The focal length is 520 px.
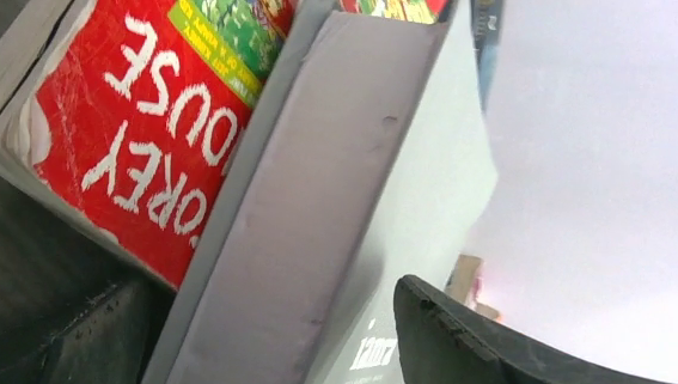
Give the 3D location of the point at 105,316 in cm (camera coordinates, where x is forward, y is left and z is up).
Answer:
(10.6, 5.1, -2.7)

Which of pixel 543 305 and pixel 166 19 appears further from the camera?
pixel 543 305

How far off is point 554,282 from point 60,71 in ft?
2.61

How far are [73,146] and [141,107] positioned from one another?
0.02 m

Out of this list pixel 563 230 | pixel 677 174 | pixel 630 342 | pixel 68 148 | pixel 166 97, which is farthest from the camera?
pixel 630 342

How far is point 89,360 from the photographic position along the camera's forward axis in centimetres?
9.6

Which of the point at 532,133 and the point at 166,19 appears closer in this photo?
the point at 166,19

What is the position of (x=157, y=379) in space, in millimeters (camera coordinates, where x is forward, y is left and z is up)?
(124, 46, -48)

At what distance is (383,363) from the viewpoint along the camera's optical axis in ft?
0.60

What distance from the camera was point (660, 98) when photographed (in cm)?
53.3

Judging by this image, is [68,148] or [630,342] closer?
[68,148]

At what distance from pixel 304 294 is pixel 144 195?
4.5 cm

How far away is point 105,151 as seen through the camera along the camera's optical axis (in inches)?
4.01

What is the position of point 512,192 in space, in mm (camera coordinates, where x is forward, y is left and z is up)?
(680, -215, -1)

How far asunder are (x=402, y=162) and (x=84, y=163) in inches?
3.01

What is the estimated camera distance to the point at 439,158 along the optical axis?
165 mm

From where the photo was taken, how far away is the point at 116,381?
11.3cm

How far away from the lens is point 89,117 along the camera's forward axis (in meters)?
0.10

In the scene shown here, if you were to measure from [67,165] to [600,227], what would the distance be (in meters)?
0.69

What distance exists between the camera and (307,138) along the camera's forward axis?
138mm

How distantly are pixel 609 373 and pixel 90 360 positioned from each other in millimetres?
92

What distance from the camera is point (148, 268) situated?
4.76 inches

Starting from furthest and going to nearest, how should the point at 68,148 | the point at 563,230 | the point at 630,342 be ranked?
the point at 630,342
the point at 563,230
the point at 68,148
